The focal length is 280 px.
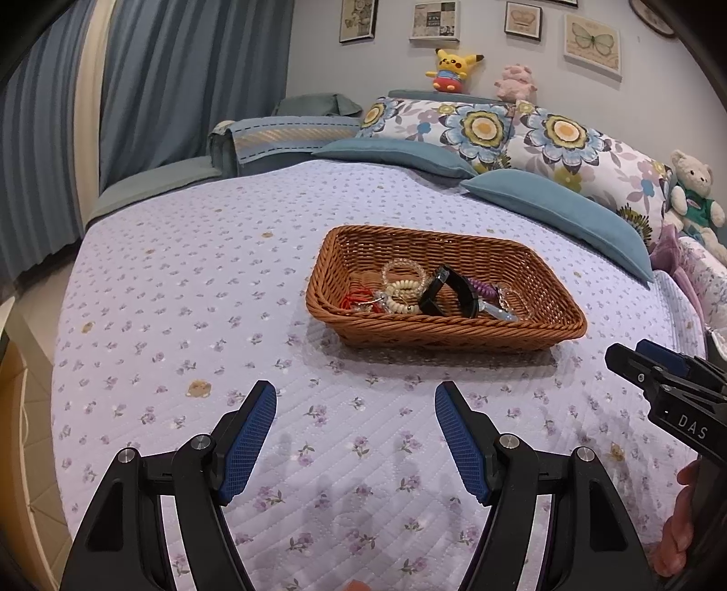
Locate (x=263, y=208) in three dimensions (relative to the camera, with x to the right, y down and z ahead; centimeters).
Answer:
(-21.4, -23.3, 58.1)

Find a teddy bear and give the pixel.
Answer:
(695, 195)

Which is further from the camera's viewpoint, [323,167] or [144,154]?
[144,154]

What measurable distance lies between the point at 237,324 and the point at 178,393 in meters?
0.100

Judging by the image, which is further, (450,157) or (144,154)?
(144,154)

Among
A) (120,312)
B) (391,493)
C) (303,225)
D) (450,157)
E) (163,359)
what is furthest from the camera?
(450,157)

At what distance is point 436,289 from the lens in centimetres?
26.2

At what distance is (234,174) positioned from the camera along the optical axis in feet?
3.268

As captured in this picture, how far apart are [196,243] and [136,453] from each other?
453 mm

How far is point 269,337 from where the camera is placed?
26.7 centimetres

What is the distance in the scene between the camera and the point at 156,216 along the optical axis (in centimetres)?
55.4

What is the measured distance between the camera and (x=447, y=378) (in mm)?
245

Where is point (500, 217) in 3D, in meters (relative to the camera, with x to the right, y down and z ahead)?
(0.375, -0.246, 0.639)

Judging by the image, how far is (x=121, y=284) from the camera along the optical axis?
12.35 inches

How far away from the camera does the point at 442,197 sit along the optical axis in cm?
71.6

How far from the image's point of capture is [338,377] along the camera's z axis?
0.777 feet

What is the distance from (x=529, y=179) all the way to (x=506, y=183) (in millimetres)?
85

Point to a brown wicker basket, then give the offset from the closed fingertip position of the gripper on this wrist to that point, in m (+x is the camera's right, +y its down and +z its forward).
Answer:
(536, 291), offset (0.232, -0.061, 0.180)

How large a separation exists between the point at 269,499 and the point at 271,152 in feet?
3.810

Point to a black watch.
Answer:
[448, 293]
